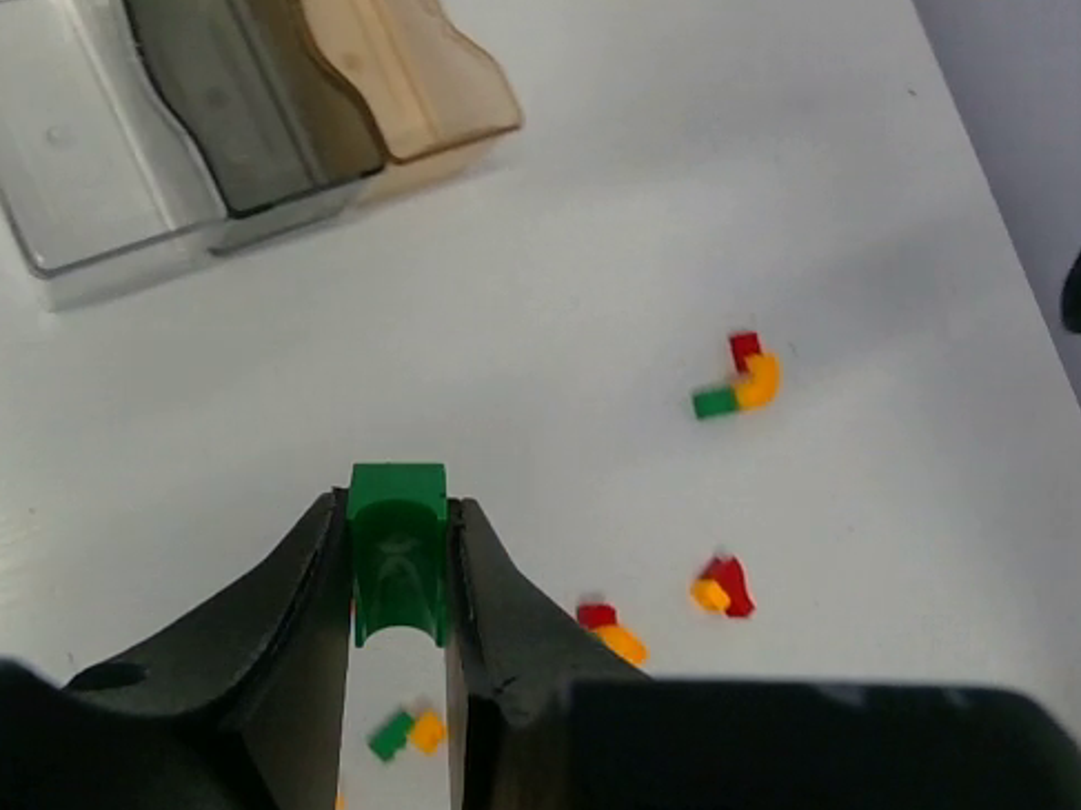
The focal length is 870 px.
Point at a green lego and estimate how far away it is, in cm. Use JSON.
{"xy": [396, 500], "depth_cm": 13.1}
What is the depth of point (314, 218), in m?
0.434
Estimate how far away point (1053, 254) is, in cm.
69.7
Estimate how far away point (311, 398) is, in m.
0.432
